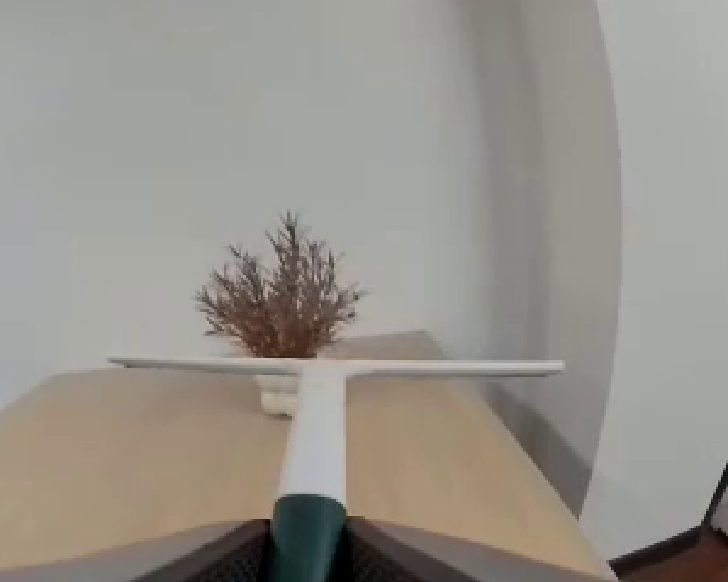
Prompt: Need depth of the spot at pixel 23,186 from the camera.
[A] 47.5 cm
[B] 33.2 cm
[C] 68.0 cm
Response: C

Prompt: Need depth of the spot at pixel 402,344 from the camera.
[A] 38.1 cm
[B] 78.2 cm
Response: B

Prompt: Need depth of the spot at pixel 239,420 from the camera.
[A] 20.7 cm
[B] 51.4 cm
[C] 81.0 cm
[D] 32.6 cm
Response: B

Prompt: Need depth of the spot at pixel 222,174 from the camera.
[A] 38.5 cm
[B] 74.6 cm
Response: B

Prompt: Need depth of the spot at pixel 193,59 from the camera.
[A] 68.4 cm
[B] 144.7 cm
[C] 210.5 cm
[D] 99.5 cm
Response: A

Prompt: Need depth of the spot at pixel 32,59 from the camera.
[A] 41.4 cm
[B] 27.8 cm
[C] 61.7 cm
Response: C

